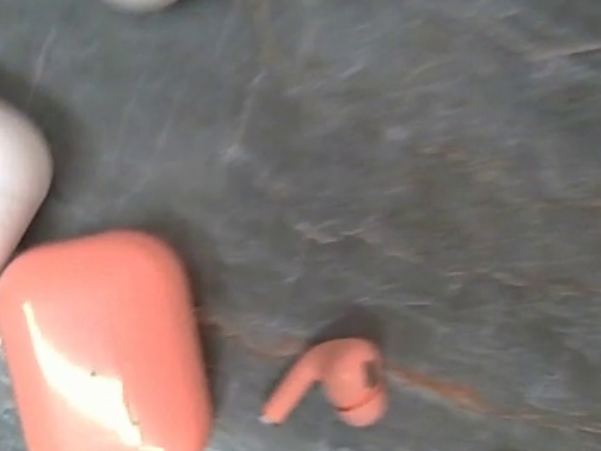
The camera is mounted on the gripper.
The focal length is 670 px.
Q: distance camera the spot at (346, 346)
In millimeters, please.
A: 153mm or so.
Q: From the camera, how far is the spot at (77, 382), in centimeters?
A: 14.5cm, roughly.
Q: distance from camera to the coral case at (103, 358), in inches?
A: Close to 5.7in.
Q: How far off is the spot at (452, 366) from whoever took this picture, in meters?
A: Close to 0.165m.
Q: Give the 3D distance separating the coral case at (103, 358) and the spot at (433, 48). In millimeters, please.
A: Somewhere around 105mm.
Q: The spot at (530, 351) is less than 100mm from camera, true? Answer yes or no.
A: No.
